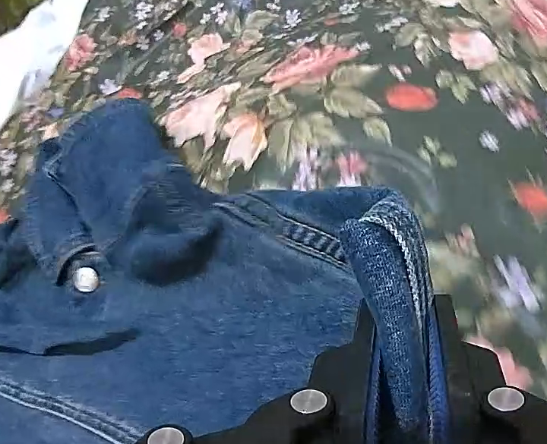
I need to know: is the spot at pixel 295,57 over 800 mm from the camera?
no
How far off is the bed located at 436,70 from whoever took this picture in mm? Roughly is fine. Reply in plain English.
The range from the camera to the bed located at 436,70 is 263 mm.
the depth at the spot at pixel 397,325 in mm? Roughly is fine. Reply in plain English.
As far as I can tell, the spot at pixel 397,325 is 111 mm from the camera.
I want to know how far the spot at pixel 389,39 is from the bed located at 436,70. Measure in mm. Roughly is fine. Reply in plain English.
From the spot at pixel 389,39 to the bed located at 436,70 it is 40 mm.
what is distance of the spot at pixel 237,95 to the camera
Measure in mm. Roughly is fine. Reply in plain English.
The picture puts the spot at pixel 237,95 at a depth of 291 mm.
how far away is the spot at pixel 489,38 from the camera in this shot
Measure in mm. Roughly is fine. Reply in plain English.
As far as I can tell, the spot at pixel 489,38 is 272 mm from the camera.
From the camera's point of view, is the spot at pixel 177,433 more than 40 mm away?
yes
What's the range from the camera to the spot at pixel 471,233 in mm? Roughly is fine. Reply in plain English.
As far as I can tell, the spot at pixel 471,233 is 199 mm from the camera.
